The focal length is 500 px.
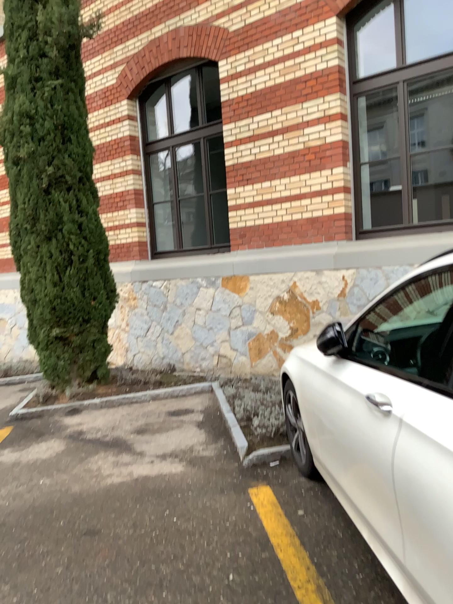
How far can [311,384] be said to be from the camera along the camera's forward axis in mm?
2779

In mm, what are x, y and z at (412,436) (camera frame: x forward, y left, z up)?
(1525, -571, -430)

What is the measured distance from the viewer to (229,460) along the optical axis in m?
3.82

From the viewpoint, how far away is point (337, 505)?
287cm

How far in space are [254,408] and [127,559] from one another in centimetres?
196

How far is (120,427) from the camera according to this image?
4883 mm

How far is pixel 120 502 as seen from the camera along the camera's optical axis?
10.7 feet

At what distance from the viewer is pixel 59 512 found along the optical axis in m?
3.21

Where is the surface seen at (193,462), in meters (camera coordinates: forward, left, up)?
(3.84, 0.25, -1.28)

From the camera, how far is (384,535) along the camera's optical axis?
6.07 feet

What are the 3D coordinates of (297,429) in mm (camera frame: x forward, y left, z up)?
(3246, -466, -870)

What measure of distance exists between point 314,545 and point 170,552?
752mm

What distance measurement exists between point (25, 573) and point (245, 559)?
1.13 metres

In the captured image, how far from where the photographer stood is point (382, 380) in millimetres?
1907

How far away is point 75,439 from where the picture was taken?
4633 mm
